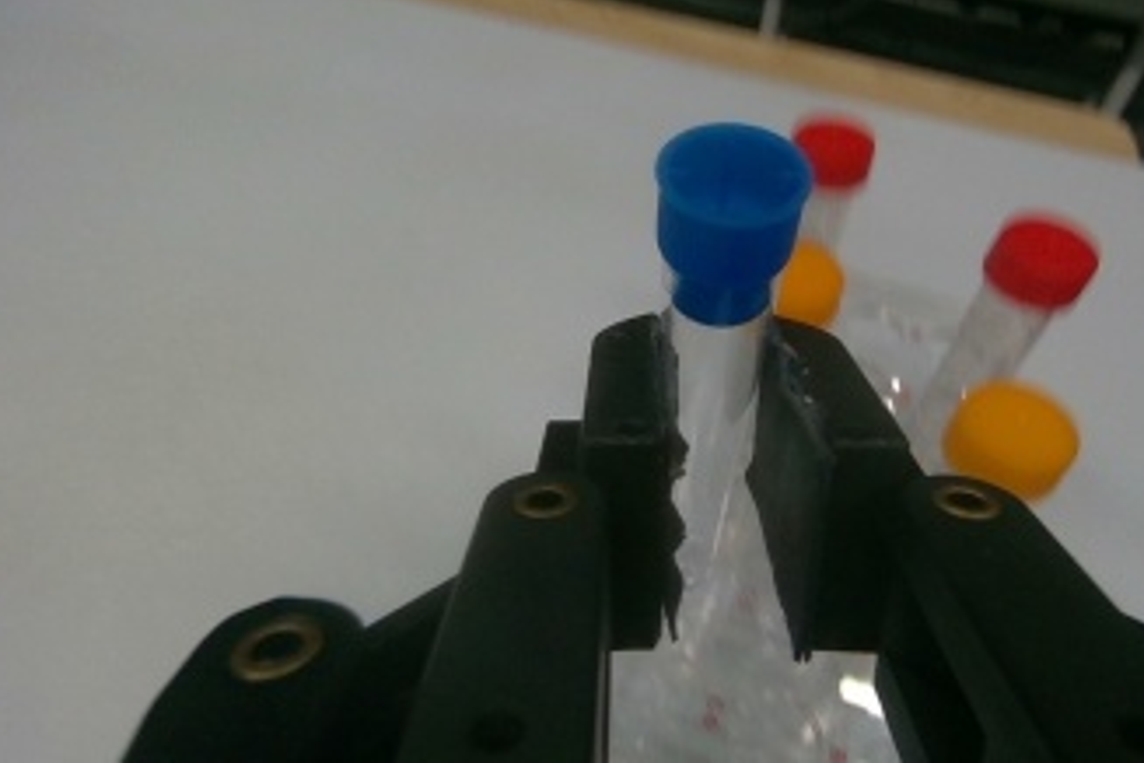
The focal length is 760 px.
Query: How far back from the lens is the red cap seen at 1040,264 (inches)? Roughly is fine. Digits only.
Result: 6
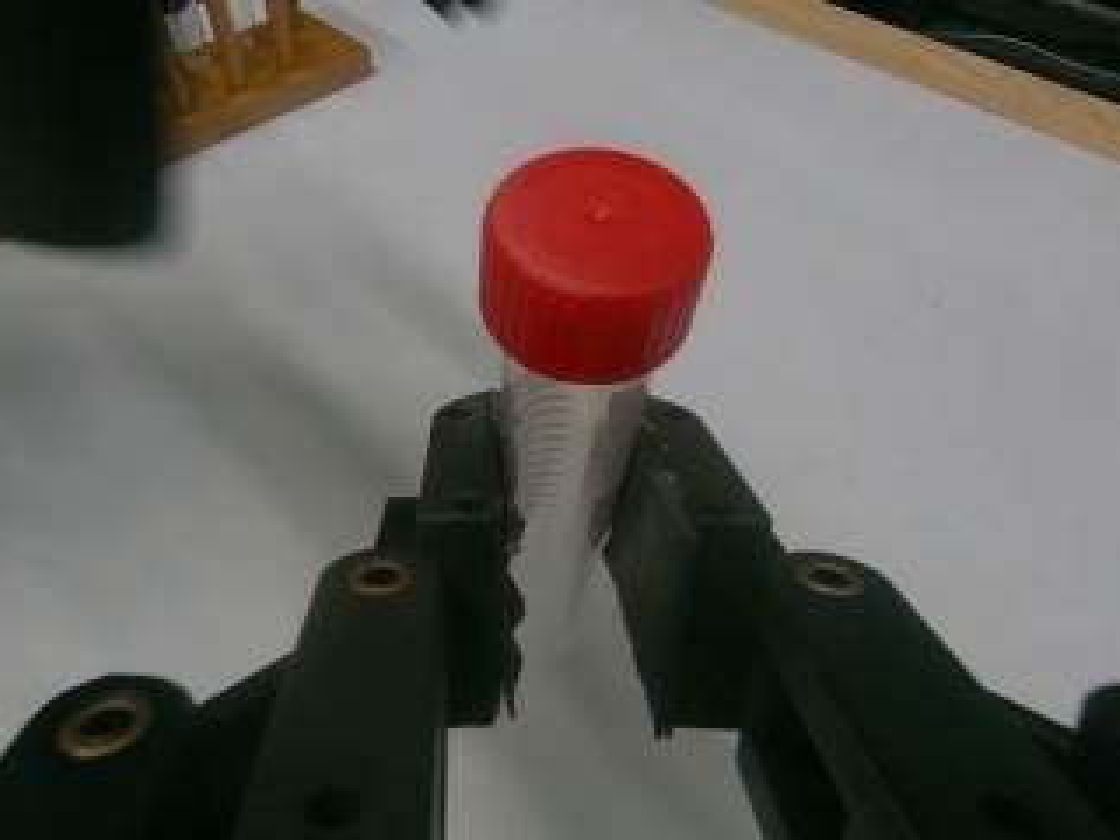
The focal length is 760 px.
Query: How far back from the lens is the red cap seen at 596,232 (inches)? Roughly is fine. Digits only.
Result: 2
